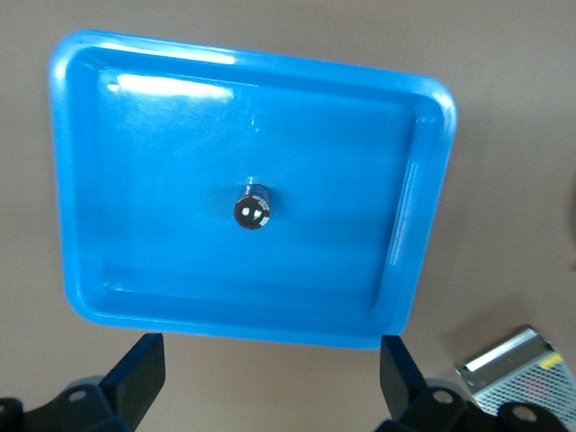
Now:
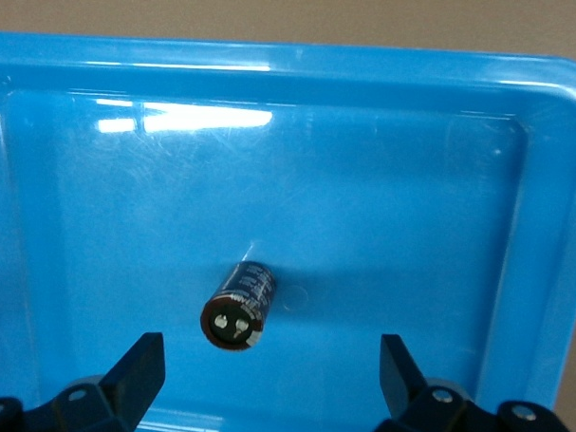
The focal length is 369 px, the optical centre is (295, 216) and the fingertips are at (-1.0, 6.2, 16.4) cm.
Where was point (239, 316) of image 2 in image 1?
[256, 208]
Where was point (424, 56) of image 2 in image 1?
[363, 71]
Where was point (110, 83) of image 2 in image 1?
[176, 68]
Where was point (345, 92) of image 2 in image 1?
[319, 85]
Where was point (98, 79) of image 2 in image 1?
[168, 65]
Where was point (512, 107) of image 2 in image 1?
[409, 101]
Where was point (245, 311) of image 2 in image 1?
[260, 205]
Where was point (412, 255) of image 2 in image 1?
[352, 183]
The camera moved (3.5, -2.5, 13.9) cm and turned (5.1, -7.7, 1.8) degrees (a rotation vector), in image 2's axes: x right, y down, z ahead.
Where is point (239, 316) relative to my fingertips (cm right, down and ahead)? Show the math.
In image 1: (256, 208)
Lens distortion: small
Corrected for the turn = (256, 208) rotated by (-5.1, 7.7, -1.8) degrees = (306, 241)
Shift in y = 241 − 316 = -75 px
Pixels from centre = 241 − 216 = 25 px
Depth = (focal length × move down − pixels from centre × move ahead) / shift = (369 × (-2.5) − 25 × 13.9) / (-75) = (-922.5 − 347.5) / (-75) = -1270 / (-75) = 16.9 cm
Right of the camera = (x − centre x) × depth / focal length = (239 − 295) × 16.9 / 369 = -2.6 cm
Down from the camera = (y − centre y) × depth / focal length = (316 − 216) × 16.9 / 369 = 4.6 cm
Offset = (right, down, depth) − fingertips = (-2.6, 4.6, 16.9) − (-1.0, 6.2, 16.4) = (-1.6, -1.6, 0.5) cm
If I closed now, would that point be between the fingertips? maybe
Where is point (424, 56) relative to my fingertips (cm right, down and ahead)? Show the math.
In image 1: (363, 71)
Lens distortion: small
Corrected for the turn = (363, 71) rotated by (-5.1, 7.7, -1.8) degrees = (409, 101)
Shift in y = 101 − 56 = 45 px
Pixels from centre = 101 − 216 = -115 px
Depth = (focal length × move down − pixels from centre × move ahead) / shift = (369 × (-2.5) − (-115) × 13.9) / 45 = (-922.5 − (-1598.5)) / 45 = 676 / 45 = 15.0 cm
Right of the camera = (x − centre x) × depth / focal length = (424 − 295) × 15.0 / 369 = 5.2 cm
Down from the camera = (y − centre y) × depth / focal length = (56 − 216) × 15.0 / 369 = -6.5 cm
Offset = (right, down, depth) − fingertips = (5.2, -6.5, 15.0) − (-1.0, 6.2, 16.4) = (6.2, -12.7, -1.4) cm
If I closed now, would that point be between the fingertips? no
